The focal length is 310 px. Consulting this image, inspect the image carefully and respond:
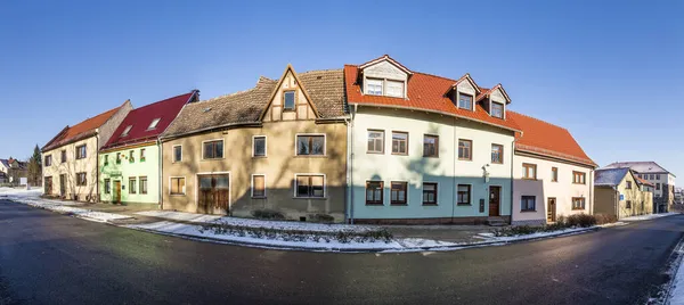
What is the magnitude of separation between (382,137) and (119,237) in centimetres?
1354

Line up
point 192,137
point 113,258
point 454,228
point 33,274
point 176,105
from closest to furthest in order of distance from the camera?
point 33,274 < point 113,258 < point 454,228 < point 192,137 < point 176,105

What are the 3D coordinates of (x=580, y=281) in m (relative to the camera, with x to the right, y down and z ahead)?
(6.22, 3.37, 8.17)

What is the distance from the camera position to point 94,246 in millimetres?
10844

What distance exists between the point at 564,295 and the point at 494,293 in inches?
63.5

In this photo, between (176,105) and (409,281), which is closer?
(409,281)

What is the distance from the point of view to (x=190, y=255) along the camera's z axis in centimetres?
998

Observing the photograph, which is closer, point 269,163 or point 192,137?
point 269,163

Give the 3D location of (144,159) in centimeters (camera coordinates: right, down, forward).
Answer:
(-1649, 62, 2617)

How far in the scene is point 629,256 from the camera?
11.9m

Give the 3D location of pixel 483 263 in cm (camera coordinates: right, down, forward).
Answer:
(447, 350, 989)

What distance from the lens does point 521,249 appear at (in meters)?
12.5

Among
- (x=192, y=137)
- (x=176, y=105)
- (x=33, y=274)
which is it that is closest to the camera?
(x=33, y=274)

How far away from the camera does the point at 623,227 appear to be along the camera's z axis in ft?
81.6

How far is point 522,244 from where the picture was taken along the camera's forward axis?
45.9 feet

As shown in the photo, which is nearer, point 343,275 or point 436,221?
point 343,275

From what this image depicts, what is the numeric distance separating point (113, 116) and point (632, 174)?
62.9m

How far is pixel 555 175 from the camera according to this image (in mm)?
27516

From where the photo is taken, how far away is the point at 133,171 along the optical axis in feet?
88.9

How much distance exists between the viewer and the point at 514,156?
23.5m

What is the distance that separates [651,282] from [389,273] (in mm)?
7024

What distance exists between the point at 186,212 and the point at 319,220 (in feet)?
35.0

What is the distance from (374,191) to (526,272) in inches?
396
